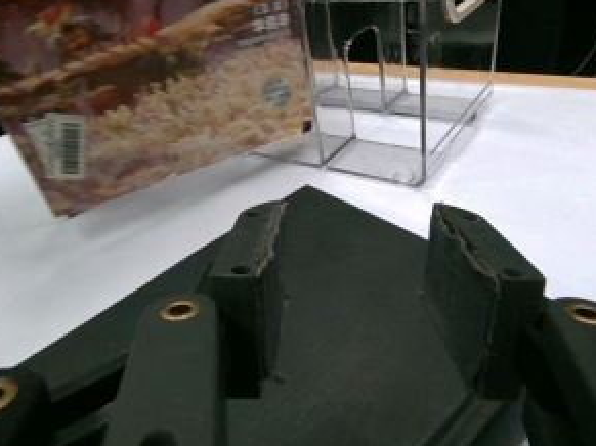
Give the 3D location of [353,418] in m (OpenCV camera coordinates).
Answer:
(0.017, 0.060, 0.134)

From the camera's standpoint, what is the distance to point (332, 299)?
0.577 feet

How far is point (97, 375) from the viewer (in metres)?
0.069

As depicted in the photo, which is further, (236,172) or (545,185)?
(236,172)

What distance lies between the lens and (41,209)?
0.361 meters

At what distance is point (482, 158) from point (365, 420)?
0.752ft

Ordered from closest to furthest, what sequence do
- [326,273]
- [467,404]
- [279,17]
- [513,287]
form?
[513,287]
[467,404]
[326,273]
[279,17]

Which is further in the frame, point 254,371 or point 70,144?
point 70,144

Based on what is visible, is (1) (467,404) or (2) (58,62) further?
(2) (58,62)

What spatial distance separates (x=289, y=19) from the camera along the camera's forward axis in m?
0.310

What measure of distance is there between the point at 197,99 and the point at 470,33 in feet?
0.619

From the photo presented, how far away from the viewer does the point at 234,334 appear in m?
0.076

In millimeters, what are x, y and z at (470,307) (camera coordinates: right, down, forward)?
(32, 16, 81)

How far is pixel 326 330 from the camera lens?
0.164 metres

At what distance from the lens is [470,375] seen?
8.2cm

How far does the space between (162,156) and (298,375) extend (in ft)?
0.679

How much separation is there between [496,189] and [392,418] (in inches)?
7.48

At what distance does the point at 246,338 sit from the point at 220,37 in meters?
0.262

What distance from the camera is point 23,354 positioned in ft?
0.775

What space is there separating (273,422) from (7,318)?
0.202 metres

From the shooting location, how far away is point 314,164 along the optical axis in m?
0.337

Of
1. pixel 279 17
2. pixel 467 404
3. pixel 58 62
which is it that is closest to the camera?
pixel 467 404

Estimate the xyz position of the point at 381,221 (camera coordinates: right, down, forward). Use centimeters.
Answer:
(4.0, 0.0, 20.9)
